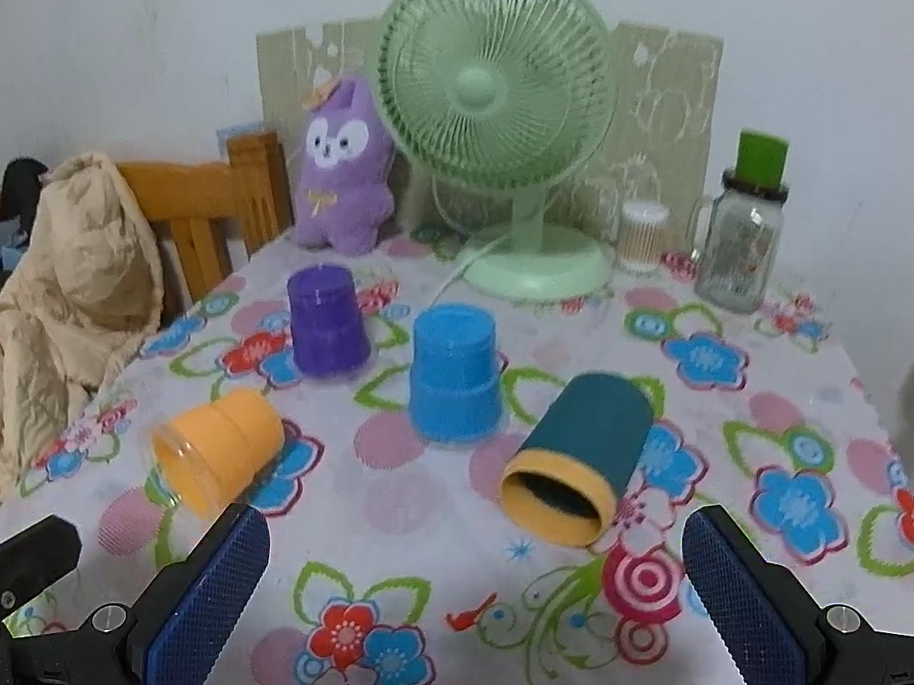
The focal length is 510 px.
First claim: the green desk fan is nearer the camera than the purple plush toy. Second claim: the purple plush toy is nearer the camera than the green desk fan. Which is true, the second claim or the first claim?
the first claim
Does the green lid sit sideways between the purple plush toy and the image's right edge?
yes
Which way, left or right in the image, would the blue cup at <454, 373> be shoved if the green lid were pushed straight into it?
left
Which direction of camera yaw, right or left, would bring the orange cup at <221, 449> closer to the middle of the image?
left
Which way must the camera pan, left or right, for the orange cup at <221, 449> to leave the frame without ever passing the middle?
right
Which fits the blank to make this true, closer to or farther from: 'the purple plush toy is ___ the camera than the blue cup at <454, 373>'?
farther from
